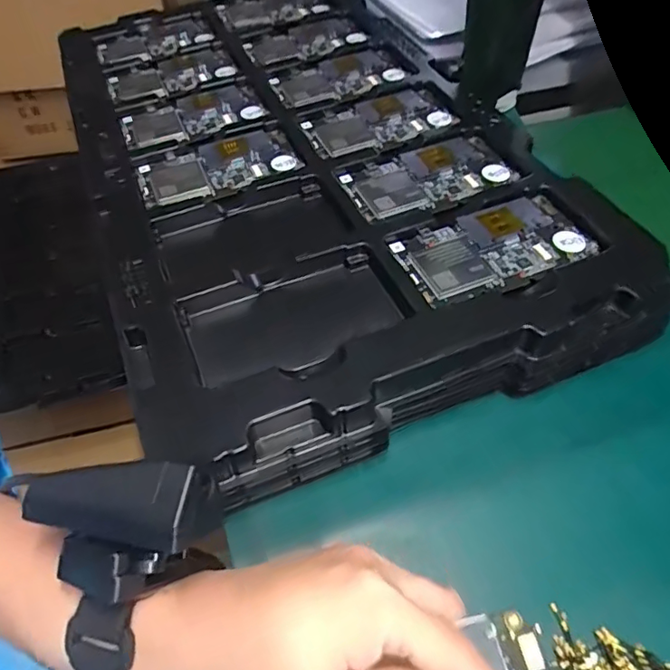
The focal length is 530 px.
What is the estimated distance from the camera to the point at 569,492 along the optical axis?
11.84 inches

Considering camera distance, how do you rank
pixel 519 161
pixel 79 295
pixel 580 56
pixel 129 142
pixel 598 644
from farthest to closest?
1. pixel 79 295
2. pixel 580 56
3. pixel 129 142
4. pixel 519 161
5. pixel 598 644

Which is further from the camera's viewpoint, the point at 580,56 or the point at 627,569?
the point at 580,56

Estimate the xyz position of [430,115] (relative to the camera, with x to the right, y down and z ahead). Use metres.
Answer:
(0.082, -0.190, 0.457)

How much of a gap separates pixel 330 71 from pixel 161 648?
49.0 centimetres

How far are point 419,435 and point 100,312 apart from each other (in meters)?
0.568

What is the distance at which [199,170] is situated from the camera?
41.1 cm

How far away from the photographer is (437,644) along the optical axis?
0.189 m

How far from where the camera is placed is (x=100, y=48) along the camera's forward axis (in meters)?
0.561

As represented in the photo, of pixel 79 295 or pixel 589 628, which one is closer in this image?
pixel 589 628

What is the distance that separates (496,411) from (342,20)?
0.467 m

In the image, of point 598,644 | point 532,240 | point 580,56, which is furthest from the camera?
point 580,56

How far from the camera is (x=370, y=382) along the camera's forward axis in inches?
11.35

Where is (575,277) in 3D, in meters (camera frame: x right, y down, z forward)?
(0.148, -0.036, 0.336)

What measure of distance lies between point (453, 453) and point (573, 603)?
8.9 centimetres

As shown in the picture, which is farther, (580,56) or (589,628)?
(580,56)

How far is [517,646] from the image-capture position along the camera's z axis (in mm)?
209

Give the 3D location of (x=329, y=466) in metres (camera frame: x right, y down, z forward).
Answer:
(-0.004, 0.075, 0.310)

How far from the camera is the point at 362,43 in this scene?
53.4 centimetres

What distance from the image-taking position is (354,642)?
18.5 centimetres

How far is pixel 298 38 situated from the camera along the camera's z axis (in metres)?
0.553

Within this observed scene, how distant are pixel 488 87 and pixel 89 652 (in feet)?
1.671

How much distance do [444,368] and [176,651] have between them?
18.6cm
